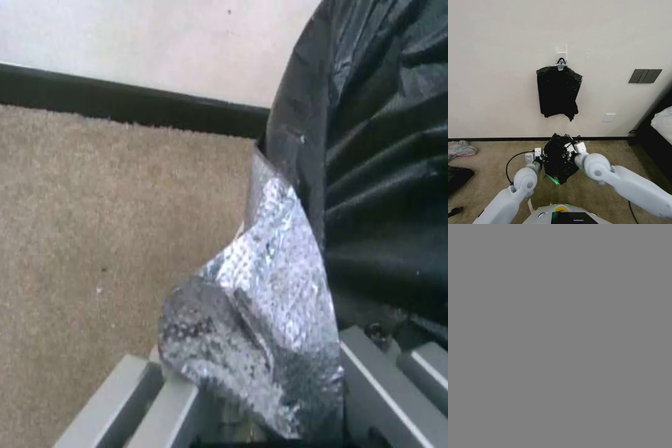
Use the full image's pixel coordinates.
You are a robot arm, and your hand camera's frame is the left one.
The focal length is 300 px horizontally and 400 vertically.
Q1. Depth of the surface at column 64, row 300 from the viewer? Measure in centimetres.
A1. around 38.6 cm

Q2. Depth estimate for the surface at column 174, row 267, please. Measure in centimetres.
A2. around 43.6 cm

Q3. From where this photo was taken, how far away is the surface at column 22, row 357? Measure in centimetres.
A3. around 35.3 cm

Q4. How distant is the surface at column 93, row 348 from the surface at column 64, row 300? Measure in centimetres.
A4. around 6.0 cm

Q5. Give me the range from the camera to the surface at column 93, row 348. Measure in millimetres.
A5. around 373 mm

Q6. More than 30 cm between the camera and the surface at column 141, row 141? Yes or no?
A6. yes

